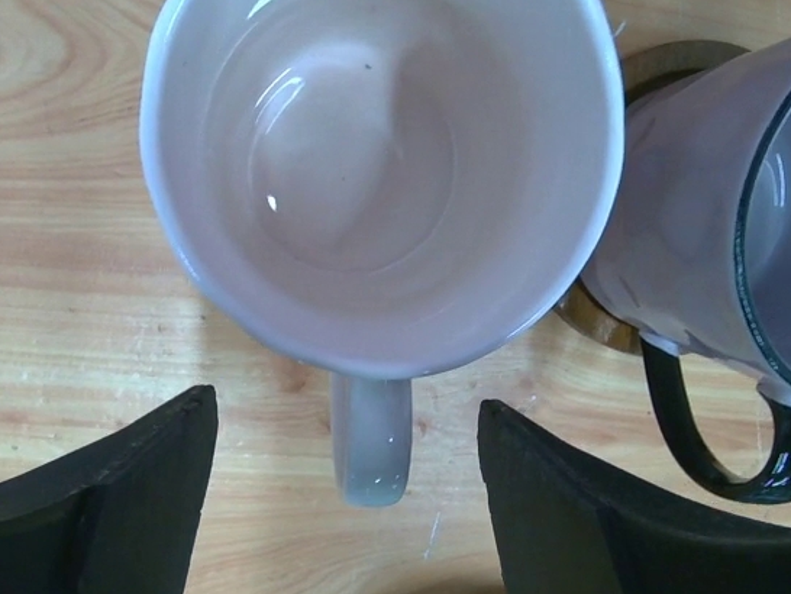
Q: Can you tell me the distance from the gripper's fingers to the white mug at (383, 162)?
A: Approximately 8.5 centimeters
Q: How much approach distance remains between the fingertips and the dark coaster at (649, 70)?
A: Approximately 10.8 centimeters
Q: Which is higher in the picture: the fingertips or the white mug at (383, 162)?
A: The white mug at (383, 162)
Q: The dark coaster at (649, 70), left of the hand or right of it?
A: Right
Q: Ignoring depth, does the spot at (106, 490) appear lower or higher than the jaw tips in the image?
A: Lower
